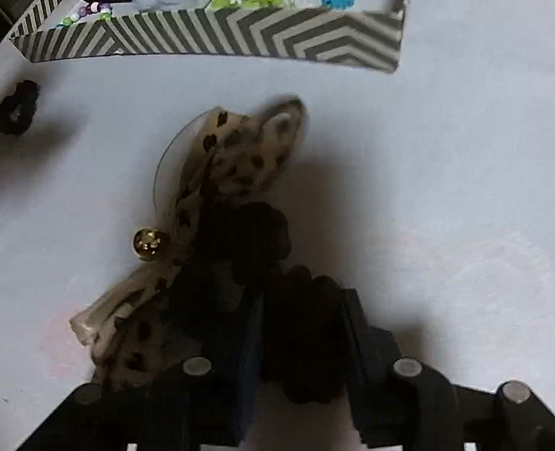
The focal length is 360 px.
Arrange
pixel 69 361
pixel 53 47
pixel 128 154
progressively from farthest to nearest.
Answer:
pixel 53 47
pixel 128 154
pixel 69 361

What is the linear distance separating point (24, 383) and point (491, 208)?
251mm

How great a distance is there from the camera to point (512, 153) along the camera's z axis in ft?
0.45

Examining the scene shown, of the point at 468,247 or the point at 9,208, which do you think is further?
the point at 9,208

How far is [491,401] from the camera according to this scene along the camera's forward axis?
0.07 m

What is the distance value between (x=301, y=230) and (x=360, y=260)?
1.06 inches

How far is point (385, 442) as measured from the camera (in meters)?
0.07

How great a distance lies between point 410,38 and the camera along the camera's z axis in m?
0.17

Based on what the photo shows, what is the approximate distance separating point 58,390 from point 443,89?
0.25m

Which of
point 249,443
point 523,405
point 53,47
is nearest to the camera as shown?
point 523,405

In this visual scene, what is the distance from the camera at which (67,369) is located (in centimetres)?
14.9

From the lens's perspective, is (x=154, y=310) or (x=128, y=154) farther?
(x=128, y=154)

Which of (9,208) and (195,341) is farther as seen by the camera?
(9,208)

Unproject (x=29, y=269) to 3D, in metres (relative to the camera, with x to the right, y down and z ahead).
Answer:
(-0.145, 0.028, 0.174)

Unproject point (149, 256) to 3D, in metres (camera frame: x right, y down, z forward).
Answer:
(-0.050, 0.012, 0.136)

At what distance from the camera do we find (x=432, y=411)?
63 millimetres

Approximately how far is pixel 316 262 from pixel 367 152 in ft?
0.17

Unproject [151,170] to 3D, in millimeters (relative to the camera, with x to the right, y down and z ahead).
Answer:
(-64, -27, 175)

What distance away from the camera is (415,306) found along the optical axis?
12.6cm

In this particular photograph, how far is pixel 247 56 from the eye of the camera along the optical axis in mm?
188

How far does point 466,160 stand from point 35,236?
23.3cm

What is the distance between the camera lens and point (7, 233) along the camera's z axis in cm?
18.9

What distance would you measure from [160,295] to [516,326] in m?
0.14
